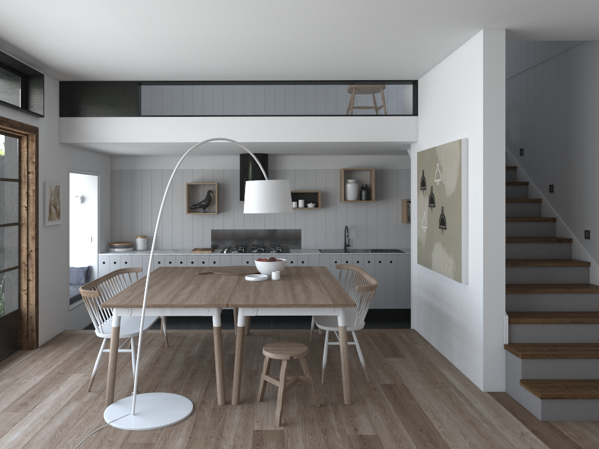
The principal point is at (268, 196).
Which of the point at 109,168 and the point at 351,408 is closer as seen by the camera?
the point at 351,408

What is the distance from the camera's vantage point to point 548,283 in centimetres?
461

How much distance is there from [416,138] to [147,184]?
399cm

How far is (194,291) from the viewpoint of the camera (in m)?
4.29

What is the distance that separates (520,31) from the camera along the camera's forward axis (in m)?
4.13

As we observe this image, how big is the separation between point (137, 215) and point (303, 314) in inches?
177

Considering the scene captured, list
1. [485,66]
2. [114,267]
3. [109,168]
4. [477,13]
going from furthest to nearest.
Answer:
1. [109,168]
2. [114,267]
3. [485,66]
4. [477,13]

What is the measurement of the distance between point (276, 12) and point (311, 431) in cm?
287

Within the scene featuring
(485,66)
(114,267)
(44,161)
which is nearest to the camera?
(485,66)

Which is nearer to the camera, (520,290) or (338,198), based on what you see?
(520,290)

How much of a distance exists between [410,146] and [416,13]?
286 centimetres

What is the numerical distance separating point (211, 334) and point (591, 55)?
4.65m

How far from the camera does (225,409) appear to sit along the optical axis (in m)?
3.73

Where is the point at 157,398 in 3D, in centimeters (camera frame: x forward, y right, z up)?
(390, -84, -152)

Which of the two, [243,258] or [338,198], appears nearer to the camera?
[243,258]

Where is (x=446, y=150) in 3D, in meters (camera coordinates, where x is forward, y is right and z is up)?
(4.71, 1.61, 0.42)

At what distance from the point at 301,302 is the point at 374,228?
13.5 feet

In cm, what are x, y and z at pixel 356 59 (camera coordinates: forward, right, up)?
(494, 83, 131)

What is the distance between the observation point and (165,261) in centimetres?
715

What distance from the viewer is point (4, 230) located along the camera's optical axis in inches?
193

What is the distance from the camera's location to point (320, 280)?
4.84m

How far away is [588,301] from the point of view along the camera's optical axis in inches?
171

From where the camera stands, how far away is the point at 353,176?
304 inches
